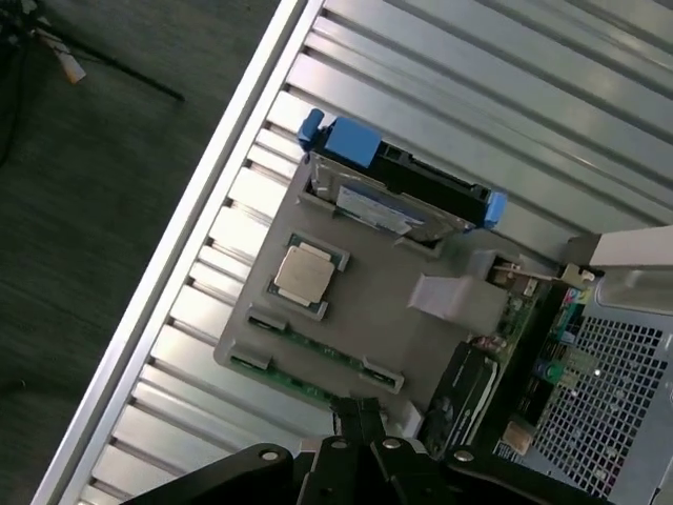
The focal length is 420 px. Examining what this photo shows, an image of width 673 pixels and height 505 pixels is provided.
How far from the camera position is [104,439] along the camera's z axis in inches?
14.50

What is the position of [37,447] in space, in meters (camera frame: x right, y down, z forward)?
(-0.849, 0.542, 1.165)

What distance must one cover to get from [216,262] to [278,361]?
0.346 feet

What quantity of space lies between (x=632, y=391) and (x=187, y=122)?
1.25 meters

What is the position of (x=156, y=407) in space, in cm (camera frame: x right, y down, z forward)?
(-16.4, 13.7, 37.6)

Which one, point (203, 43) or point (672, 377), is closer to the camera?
point (672, 377)

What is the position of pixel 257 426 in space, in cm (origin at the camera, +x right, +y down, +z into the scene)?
(-7.1, 15.3, 37.3)

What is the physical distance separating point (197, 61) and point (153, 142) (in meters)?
0.28

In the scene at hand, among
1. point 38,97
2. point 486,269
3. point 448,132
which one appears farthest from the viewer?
point 38,97

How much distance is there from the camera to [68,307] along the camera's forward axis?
118.7 cm

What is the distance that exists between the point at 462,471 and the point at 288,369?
0.28 meters

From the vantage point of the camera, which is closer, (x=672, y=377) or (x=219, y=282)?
(x=672, y=377)

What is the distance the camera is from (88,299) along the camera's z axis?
46.79 inches

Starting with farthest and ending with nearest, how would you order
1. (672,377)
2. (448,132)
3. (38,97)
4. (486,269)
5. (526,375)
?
(38,97) → (448,132) → (526,375) → (486,269) → (672,377)

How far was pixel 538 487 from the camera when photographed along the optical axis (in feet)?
0.29

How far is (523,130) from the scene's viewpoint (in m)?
0.39

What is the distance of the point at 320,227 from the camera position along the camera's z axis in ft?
1.22

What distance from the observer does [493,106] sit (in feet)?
1.28

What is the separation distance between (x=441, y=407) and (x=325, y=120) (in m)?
0.27

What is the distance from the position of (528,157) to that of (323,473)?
0.38 meters

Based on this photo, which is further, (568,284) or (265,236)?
(265,236)

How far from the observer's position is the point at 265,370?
349 millimetres

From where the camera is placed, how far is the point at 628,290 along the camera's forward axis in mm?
306
